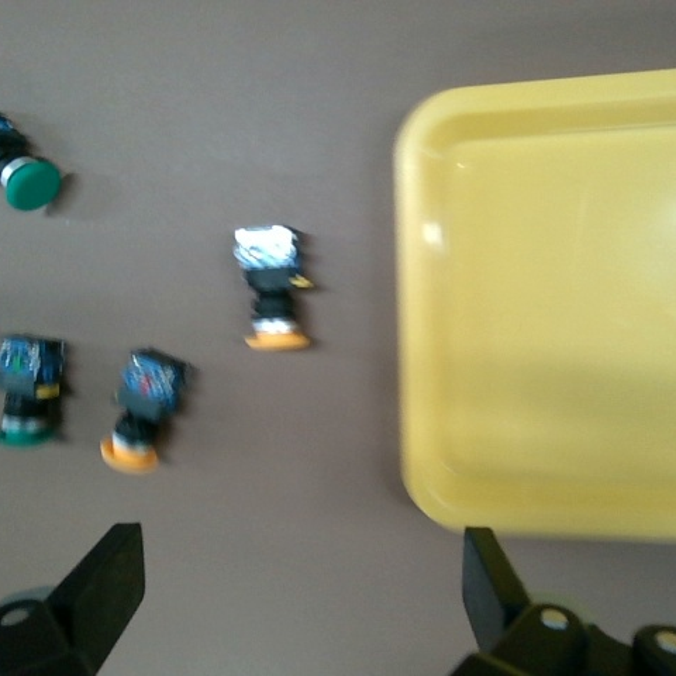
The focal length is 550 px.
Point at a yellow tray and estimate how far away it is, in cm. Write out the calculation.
Position in the image: (596, 224)
Endpoints: (593, 78), (593, 535)
Size in pixels = 535 - 78 = 457 px
Physical size: about 27.1 cm
Distance = focal length * physical size / size in pixels = 550 * 27.1 / 457 = 32.6 cm
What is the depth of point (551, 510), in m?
0.342
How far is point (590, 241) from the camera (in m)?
0.331
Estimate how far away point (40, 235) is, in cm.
39.1
